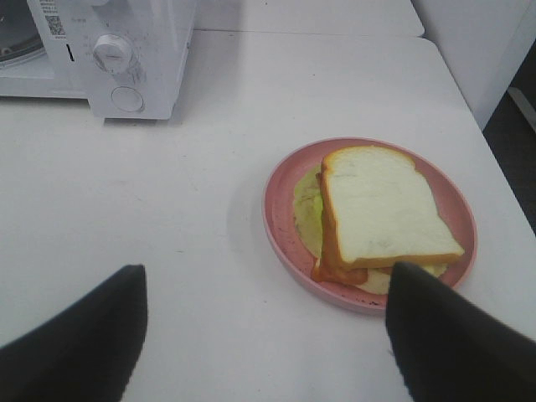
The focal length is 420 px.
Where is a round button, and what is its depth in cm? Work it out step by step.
Position in the image: (127, 98)
Edge pixels: (112, 99), (142, 99)
Size in the image = 142 - 112 = 30 px
Physical size ~ 3.5 cm
Depth = focal length * physical size / size in the image = 420 * 3.5 / 30 = 49.0 cm
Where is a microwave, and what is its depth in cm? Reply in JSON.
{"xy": [112, 54], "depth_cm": 42.8}
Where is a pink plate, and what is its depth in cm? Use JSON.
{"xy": [278, 211], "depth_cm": 43.2}
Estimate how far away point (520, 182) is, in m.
1.541
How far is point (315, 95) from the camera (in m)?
0.586
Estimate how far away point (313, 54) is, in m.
0.658
